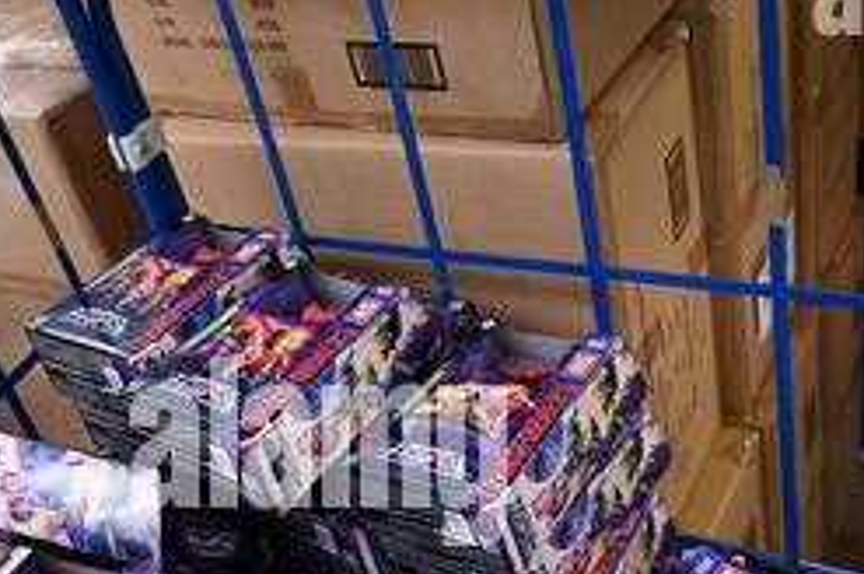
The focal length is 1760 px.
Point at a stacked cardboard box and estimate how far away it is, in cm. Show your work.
Location: (515, 222)
Endpoints: (166, 124), (704, 264)
Apparent span = √((704 - 166)² + (264 - 124)²) = 556 px
Real span ≈ 45.8 cm
Distance from the camera = focal length · real span / apparent span = 1760 · 45.8 / 556 = 145.0 cm
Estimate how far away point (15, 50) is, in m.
1.643
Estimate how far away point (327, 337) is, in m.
1.341
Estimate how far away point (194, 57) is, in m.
1.479
